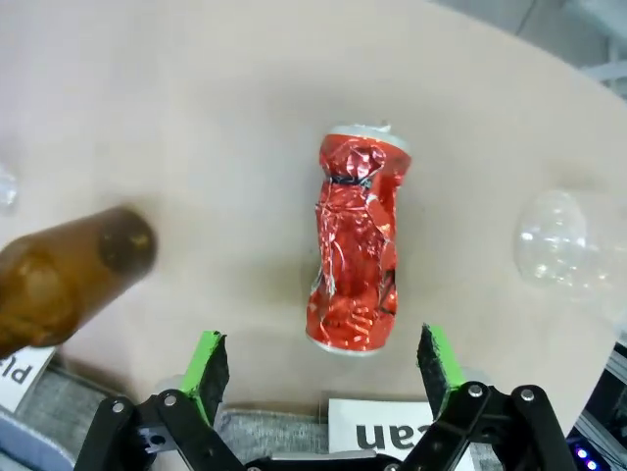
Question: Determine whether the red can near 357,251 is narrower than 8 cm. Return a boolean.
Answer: True

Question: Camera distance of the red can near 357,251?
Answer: That's 19 cm.

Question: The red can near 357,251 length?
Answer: close to 12 cm

